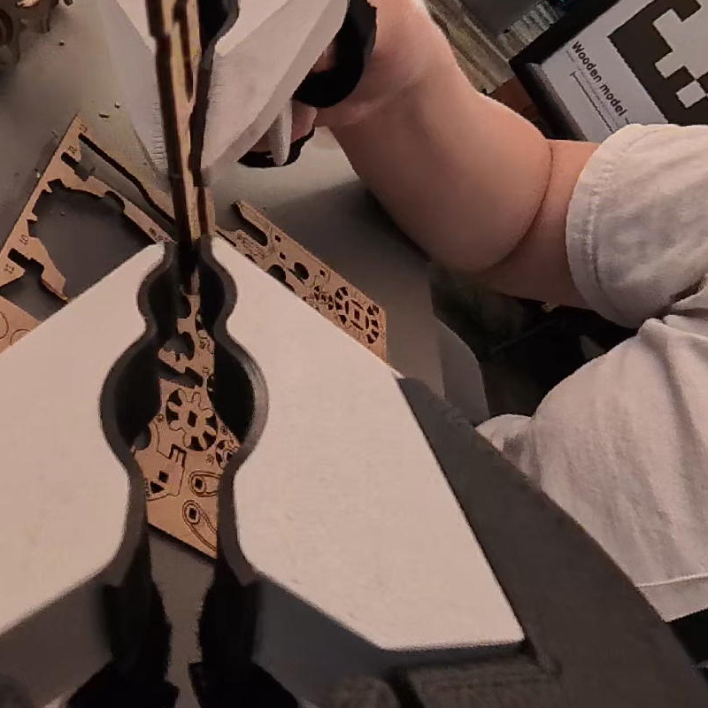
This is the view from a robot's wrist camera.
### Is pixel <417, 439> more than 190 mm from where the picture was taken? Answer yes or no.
No

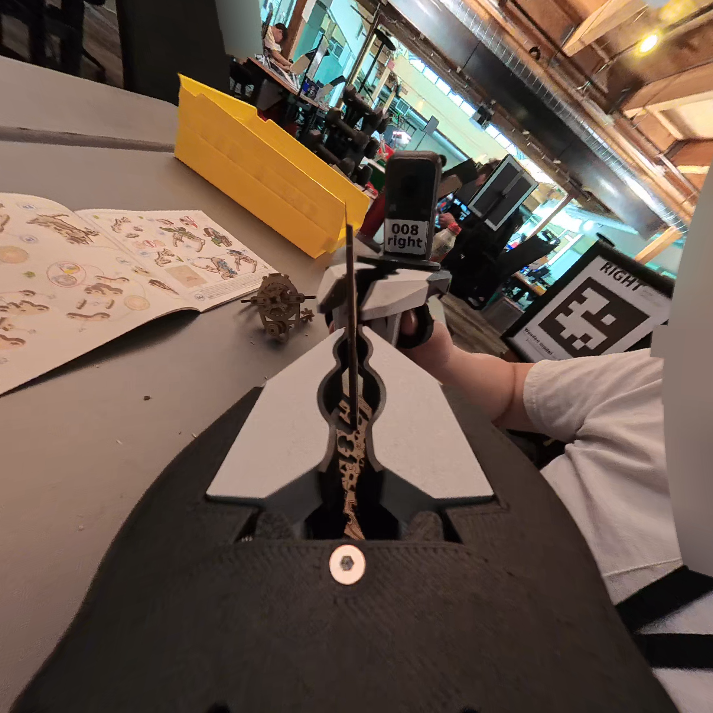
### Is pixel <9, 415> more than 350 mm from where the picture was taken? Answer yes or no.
No

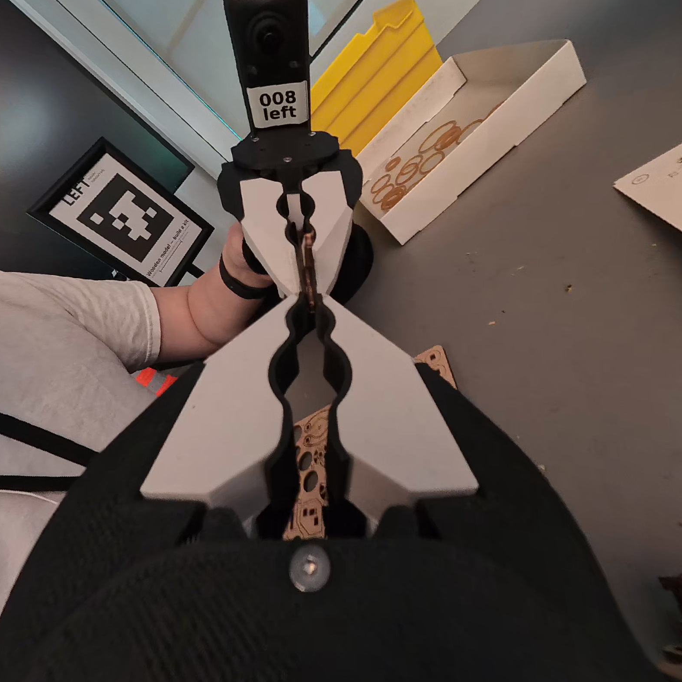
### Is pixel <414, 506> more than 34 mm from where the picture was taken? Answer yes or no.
Yes

